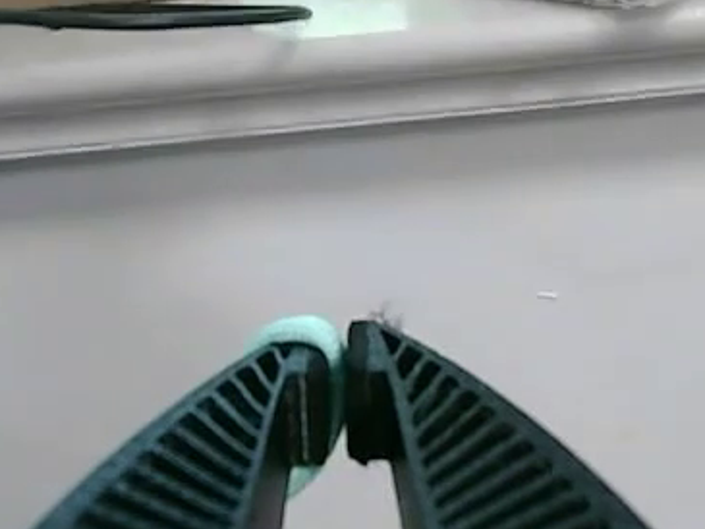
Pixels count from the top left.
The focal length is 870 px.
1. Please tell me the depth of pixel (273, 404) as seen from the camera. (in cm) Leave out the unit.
11.6
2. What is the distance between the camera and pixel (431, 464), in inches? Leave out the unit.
4.1
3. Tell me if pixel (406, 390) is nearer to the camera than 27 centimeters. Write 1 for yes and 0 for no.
1
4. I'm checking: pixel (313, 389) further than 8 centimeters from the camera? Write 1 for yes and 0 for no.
1
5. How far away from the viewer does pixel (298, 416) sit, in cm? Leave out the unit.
12.4
